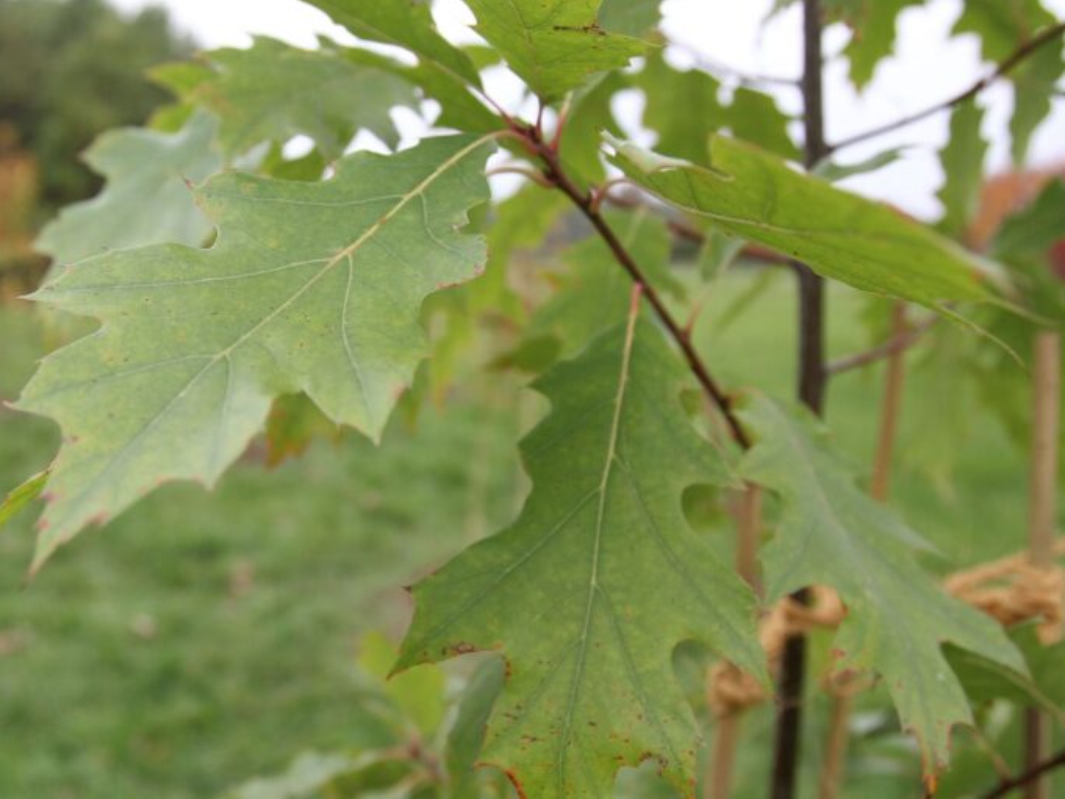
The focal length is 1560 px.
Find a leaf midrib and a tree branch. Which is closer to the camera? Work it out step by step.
Leaf midrib: pixel (276, 313), depth ≈ 44.0 cm
Tree branch: pixel (632, 271), depth ≈ 53.6 cm
Comparison: 44.0 < 53.6
Answer: leaf midrib
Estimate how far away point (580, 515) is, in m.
0.50
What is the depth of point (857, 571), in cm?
52.7
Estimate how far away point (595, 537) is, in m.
0.50
